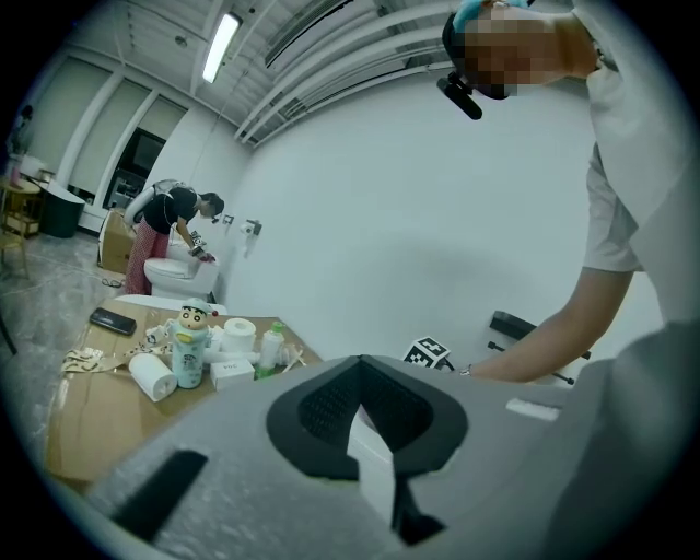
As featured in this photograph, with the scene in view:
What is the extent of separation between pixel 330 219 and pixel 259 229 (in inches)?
34.59

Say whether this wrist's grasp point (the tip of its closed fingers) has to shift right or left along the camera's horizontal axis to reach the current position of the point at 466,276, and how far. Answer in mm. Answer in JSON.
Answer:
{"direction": "right", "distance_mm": 334}

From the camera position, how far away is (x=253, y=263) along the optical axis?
4.051ft

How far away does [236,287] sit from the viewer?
4.361 feet

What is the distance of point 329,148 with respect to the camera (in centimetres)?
104.1

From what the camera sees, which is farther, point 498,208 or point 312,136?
point 312,136

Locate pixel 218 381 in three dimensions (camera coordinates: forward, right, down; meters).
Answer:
(0.298, -0.343, 0.267)

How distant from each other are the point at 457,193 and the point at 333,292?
639mm

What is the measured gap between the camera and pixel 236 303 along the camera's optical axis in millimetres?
1269

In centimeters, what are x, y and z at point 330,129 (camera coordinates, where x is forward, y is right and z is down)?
(113.4, -21.3, -124.4)

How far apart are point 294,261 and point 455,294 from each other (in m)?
0.811

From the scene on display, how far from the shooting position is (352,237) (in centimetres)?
72.4

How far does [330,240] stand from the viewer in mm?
796

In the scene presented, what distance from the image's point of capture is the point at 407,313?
529 mm

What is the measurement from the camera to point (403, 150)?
2.258 feet

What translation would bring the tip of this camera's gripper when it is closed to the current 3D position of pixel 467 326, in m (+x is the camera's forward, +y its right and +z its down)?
(0.312, 0.323, 0.100)

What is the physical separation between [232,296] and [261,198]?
3.397 feet

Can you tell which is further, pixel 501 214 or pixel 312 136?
pixel 312 136

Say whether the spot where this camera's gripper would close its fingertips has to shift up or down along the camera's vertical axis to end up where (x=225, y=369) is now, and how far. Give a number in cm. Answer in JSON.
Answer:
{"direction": "down", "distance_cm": 19.9}

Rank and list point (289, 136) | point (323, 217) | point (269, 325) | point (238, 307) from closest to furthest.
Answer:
1. point (269, 325)
2. point (323, 217)
3. point (238, 307)
4. point (289, 136)

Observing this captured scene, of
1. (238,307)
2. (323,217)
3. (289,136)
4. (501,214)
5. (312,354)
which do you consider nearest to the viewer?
(501,214)

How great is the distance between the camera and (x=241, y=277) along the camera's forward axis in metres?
1.315

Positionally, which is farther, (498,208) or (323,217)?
(323,217)

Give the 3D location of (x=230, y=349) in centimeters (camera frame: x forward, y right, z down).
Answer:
(41.8, -39.3, 23.5)

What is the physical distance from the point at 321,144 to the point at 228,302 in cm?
169.6

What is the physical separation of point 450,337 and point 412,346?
0.217m

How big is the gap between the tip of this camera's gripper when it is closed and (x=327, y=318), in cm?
62.1
